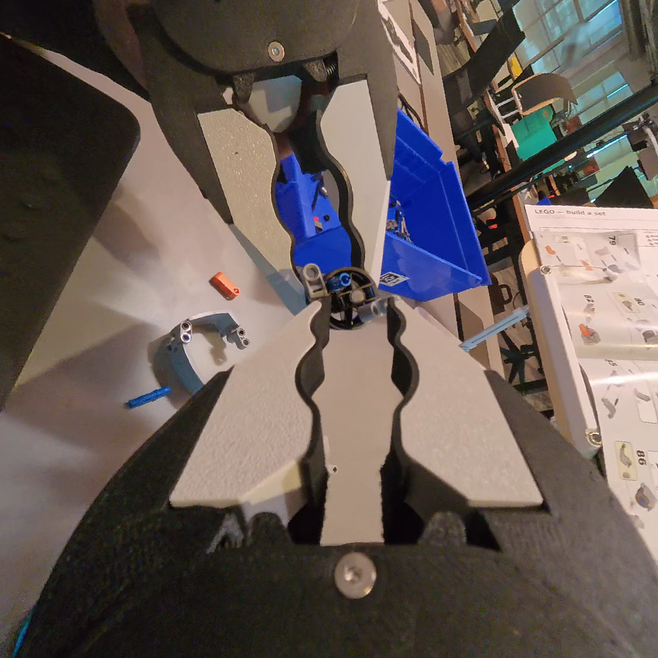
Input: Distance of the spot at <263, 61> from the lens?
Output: 13 centimetres
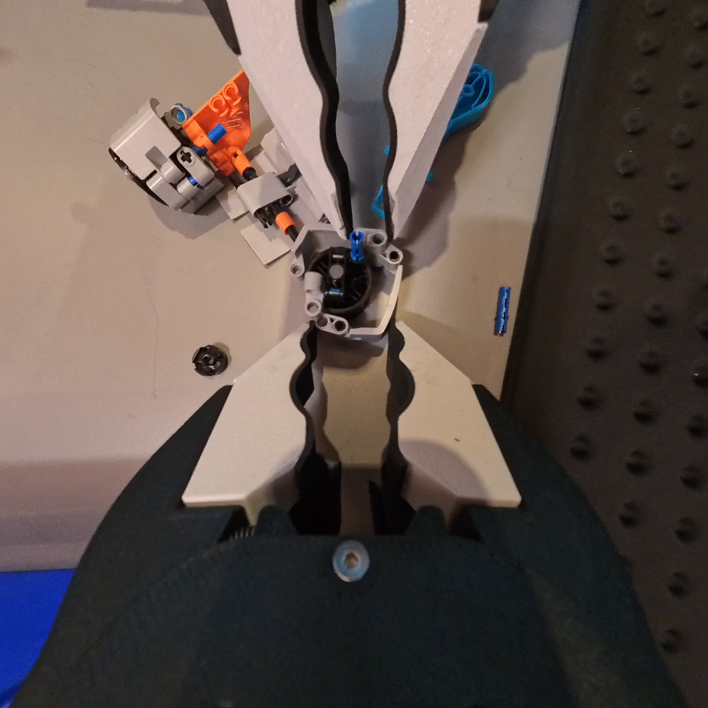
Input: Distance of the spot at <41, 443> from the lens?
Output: 15 centimetres
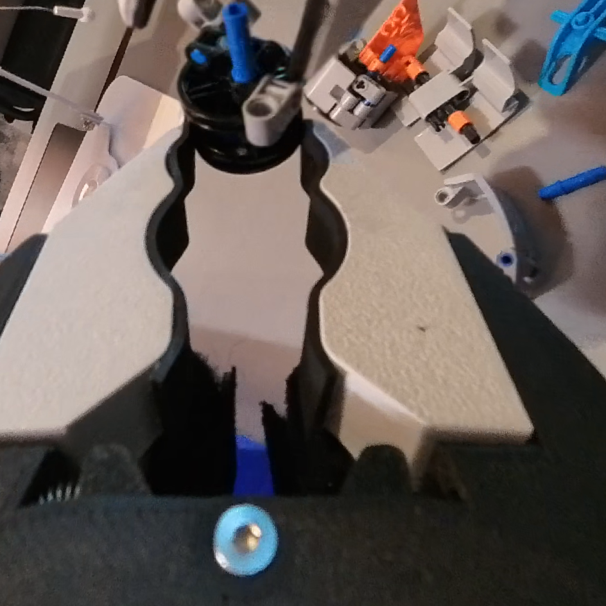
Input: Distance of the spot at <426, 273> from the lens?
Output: 9 centimetres
